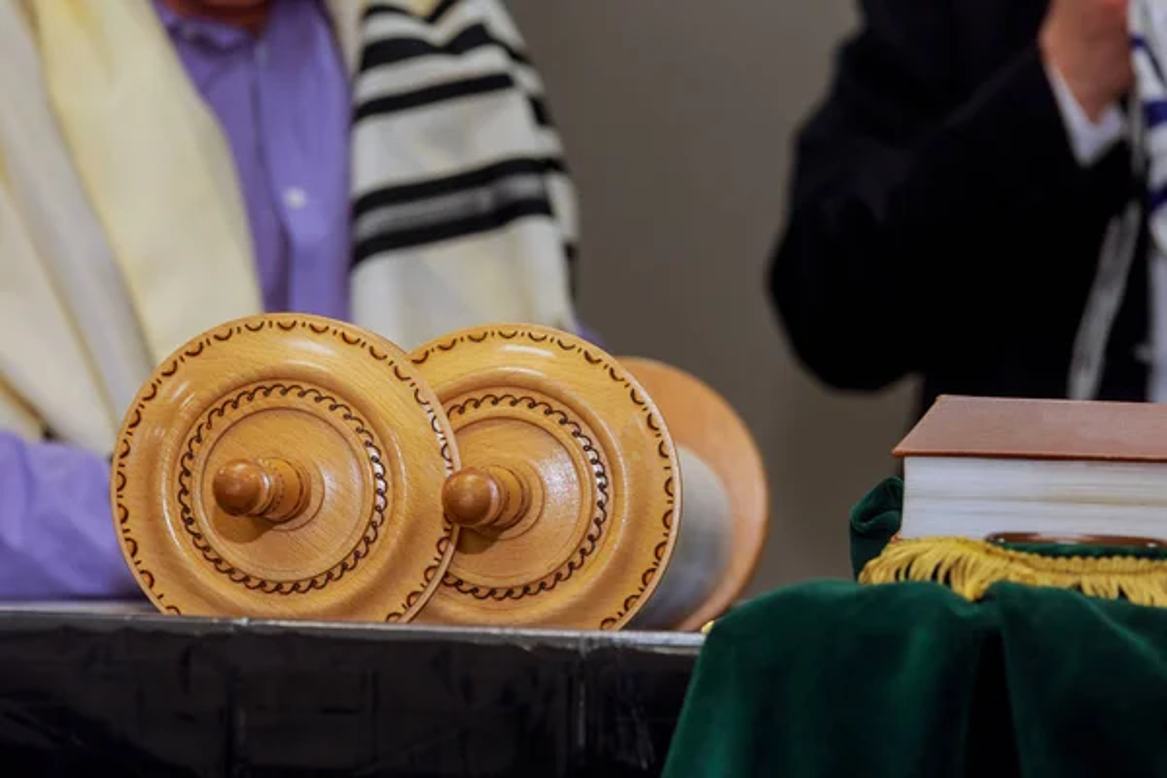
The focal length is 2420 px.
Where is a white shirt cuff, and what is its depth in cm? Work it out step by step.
Location: (1084, 127)
Endpoints: (1047, 65), (1107, 150)
Apparent size = sqrt((1107 - 1047)**2 + (150 - 65)**2) = 104 px
Actual size ~ 9.3 cm
Distance from the camera = focal length * actual size / apparent size = 2420 * 9.3 / 104 = 216.4 cm
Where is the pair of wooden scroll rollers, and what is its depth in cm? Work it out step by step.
Location: (432, 479)
Endpoints: (117, 461), (765, 502)
Apparent size = sqrt((765 - 117)**2 + (502 - 461)**2) = 649 px
Actual size ~ 37.9 cm
Distance from the camera = focal length * actual size / apparent size = 2420 * 37.9 / 649 = 141.3 cm
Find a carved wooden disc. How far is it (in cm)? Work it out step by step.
Location: (286, 475)
Endpoints: (115, 463), (438, 487)
Apparent size = sqrt((438 - 115)**2 + (487 - 463)**2) = 324 px
Actual size ~ 18.8 cm
Distance from the camera = focal length * actual size / apparent size = 2420 * 18.8 / 324 = 140.4 cm
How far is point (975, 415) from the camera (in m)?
1.309
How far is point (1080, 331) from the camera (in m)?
2.257
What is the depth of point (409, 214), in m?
2.204
